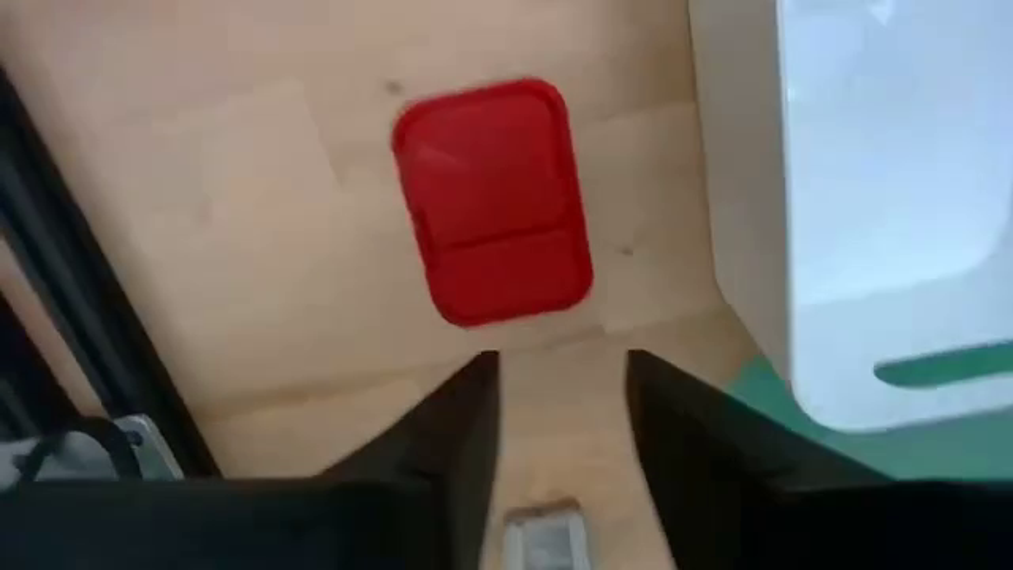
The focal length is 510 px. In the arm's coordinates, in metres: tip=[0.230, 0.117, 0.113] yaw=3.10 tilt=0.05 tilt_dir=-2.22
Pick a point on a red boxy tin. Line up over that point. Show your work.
Red boxy tin: at (493, 197)
Where the gripper would land: (540, 308)
Gap right in the picture ≈ -0.014 m
Gap up in the picture ≈ 0.032 m
Picture right, in the arm's axes = (cos(yaw), sin(yaw)) = (cos(3.10), sin(3.10)) = (-0.999, 0.042)
Picture up, in the arm's axes = (-sin(yaw), cos(yaw)) = (-0.042, -0.999)
Move = gap right × picture right + gap up × picture up = -0.014 × (-0.999, 0.042) + 0.032 × (-0.042, -0.999) = (0.013, -0.033) m
New position = tip + move = (0.230, 0.117) + (0.013, -0.033) = (0.243, 0.084) m
Distance to move = √(0.013² + (-0.033)²) = 0.035 m
Lined up before moving (within 0.02 m)? 0.035 ≥ 0.02, so no
